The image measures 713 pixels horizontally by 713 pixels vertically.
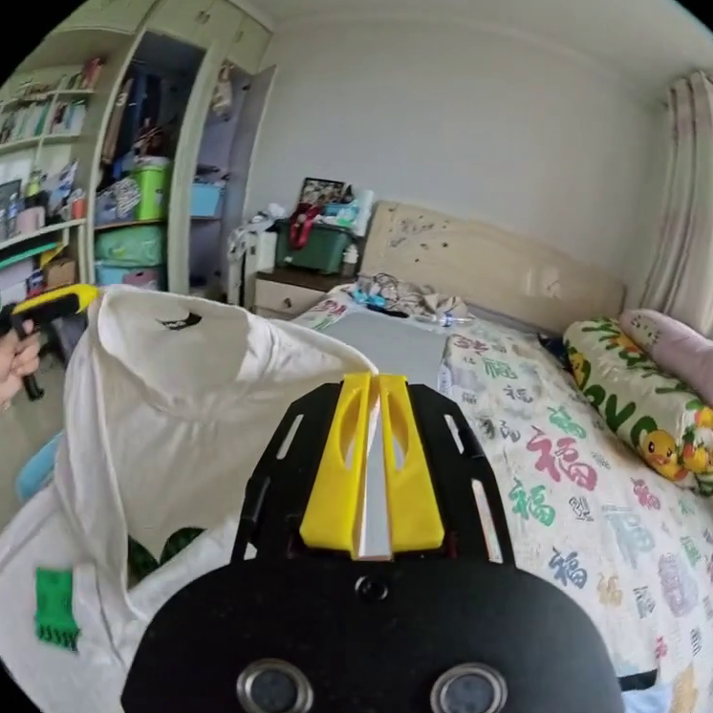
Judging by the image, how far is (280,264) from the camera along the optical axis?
1.961 meters

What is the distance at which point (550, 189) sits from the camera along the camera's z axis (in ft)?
4.903

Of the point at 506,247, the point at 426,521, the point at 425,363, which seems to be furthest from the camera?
the point at 506,247

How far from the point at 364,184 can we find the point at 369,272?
71.8 cm

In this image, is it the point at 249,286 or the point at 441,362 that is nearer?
the point at 441,362

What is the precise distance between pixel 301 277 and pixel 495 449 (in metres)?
1.644

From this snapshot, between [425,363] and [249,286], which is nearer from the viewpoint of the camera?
[425,363]

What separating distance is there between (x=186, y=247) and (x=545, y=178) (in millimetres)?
2881

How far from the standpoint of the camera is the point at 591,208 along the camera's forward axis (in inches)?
56.01

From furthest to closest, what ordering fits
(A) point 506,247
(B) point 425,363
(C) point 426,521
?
1. (A) point 506,247
2. (B) point 425,363
3. (C) point 426,521

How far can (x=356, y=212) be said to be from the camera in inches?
72.86

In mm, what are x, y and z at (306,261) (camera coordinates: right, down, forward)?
(-368, -688, 1892)

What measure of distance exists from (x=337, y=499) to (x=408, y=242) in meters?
2.097

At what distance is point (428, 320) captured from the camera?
143.1cm

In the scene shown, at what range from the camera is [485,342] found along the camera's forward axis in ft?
4.254

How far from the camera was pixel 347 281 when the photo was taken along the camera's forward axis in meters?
1.856

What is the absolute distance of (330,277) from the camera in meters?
1.876

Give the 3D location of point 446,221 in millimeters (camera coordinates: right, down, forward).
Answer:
(651, -1019, 1814)

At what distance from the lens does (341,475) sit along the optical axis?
7.2 cm

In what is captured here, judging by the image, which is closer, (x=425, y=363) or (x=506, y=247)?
(x=425, y=363)

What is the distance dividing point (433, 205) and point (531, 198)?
2.506 feet

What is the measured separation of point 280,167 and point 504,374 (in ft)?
7.623

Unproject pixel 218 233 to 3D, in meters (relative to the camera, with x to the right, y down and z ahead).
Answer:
(-1.403, -1.254, 2.417)
